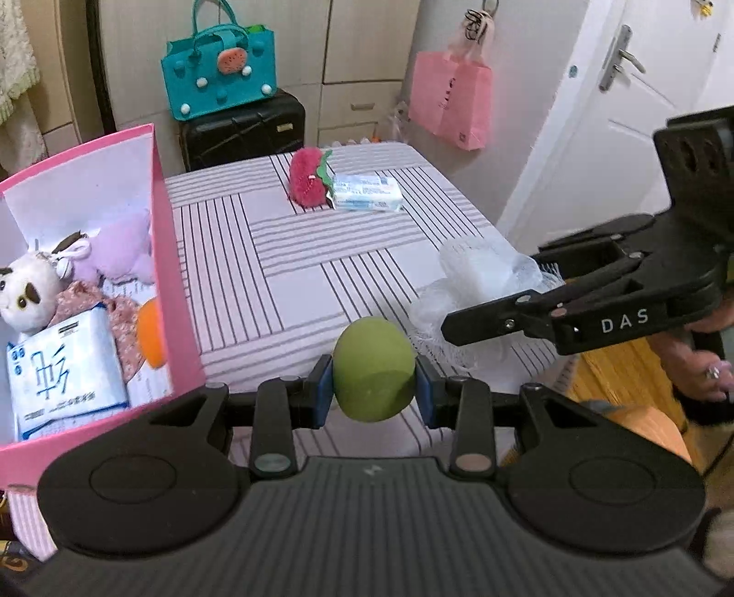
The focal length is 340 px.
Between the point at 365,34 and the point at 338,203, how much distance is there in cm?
95.1

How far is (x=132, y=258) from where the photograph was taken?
25.5 cm

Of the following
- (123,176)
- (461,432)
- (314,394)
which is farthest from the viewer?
(123,176)

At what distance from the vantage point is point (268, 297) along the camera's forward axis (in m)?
0.29

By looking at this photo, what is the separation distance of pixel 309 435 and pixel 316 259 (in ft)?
0.55

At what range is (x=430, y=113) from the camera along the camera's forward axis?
3.270 feet

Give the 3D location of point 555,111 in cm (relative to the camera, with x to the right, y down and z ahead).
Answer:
(47.0, -43.7, 69.9)

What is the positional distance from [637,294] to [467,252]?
93mm

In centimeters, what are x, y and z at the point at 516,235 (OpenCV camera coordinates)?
(49.8, -16.4, 108.9)

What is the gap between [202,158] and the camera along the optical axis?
0.79 meters

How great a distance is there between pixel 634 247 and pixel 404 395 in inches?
5.76

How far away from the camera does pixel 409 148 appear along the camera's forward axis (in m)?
0.51

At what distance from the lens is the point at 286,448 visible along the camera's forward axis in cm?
6.5

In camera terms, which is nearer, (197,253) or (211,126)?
(197,253)

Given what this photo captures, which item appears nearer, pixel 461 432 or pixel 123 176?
pixel 461 432

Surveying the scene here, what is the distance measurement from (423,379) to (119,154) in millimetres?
343

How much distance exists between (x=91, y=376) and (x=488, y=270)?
27.6 centimetres

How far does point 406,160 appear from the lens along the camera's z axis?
1.571 ft

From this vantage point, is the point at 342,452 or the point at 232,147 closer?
the point at 342,452

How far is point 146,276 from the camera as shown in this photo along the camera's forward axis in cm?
25.9

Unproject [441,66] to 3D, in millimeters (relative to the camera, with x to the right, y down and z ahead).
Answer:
(218, -666, 884)

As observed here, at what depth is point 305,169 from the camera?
0.35 metres

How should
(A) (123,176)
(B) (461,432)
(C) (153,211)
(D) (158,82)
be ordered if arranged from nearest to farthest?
1. (B) (461,432)
2. (C) (153,211)
3. (A) (123,176)
4. (D) (158,82)
